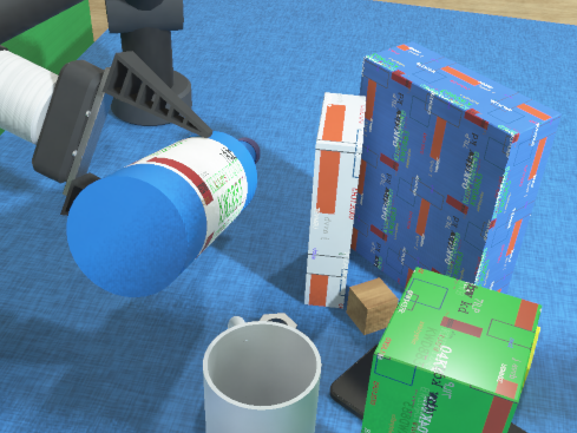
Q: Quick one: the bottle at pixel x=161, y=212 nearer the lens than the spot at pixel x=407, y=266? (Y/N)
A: Y
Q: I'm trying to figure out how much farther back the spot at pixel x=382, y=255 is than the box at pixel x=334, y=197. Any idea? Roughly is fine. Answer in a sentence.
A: Depth difference is 11 cm.
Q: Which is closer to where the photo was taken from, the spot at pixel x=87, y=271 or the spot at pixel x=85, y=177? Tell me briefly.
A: Looks like the spot at pixel x=87, y=271.
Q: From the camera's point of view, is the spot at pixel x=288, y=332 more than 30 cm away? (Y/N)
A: Y
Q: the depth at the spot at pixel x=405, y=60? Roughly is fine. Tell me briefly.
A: 63 cm from the camera.
